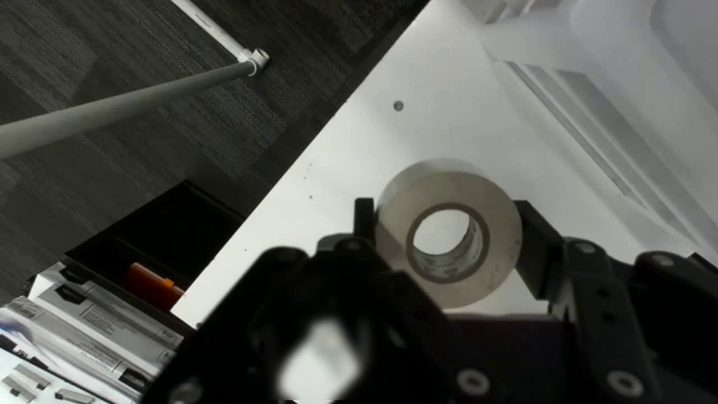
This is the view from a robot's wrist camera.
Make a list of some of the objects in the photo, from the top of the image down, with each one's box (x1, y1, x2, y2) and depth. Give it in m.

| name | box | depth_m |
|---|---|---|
| white metal pole | [171, 0, 252, 62] | 1.051 |
| white plastic bin | [463, 0, 718, 260] | 0.145 |
| white metal pole | [0, 59, 266, 159] | 0.454 |
| black open box | [63, 181, 245, 336] | 1.028 |
| orange plastic object | [124, 263, 184, 312] | 0.913 |
| white cardboard box | [0, 297, 152, 398] | 0.683 |
| white cardboard box | [0, 330, 136, 404] | 0.675 |

